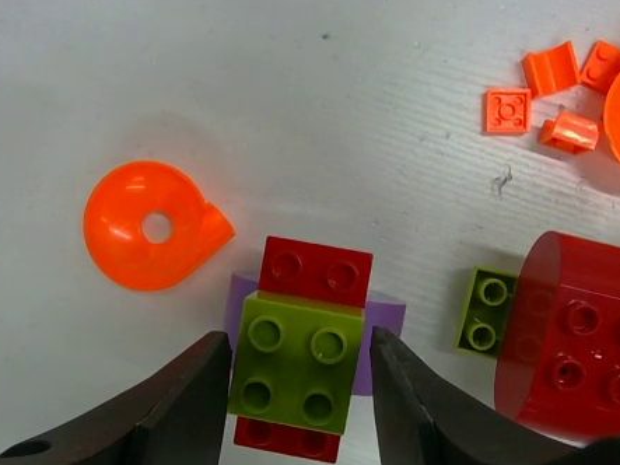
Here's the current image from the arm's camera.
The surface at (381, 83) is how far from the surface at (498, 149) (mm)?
approximately 51 mm

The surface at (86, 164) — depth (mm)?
approximately 224 mm

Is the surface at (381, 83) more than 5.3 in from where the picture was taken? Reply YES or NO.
YES

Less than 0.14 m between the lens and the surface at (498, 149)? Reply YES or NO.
NO

